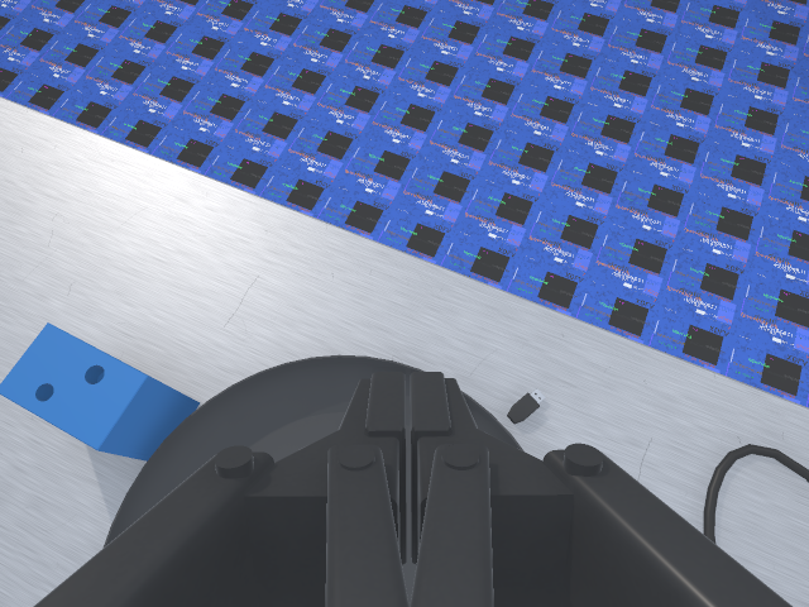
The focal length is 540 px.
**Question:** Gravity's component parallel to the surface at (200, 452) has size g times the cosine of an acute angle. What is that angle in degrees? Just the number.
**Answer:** 59

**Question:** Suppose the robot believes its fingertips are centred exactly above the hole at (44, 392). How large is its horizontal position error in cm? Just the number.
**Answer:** 20.2

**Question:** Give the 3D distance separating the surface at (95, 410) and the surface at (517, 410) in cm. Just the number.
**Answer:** 23.7

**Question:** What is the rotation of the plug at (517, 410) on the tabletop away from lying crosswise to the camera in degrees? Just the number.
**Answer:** 39

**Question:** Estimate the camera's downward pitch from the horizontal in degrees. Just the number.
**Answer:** 68

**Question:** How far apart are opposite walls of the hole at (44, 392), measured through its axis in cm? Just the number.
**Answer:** 1.0

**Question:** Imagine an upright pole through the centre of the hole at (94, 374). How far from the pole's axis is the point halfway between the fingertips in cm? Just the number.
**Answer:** 18.0

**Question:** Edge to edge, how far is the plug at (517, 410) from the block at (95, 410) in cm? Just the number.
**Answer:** 19.8

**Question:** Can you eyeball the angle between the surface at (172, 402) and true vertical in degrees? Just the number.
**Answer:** 0

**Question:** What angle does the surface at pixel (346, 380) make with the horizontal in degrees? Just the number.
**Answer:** 35

